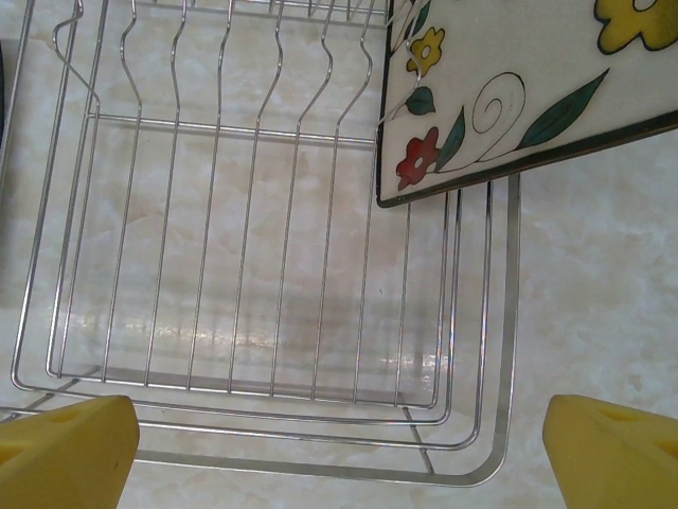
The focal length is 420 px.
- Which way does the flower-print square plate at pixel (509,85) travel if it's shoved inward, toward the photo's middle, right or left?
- left
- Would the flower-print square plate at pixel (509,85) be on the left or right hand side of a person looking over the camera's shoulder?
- right
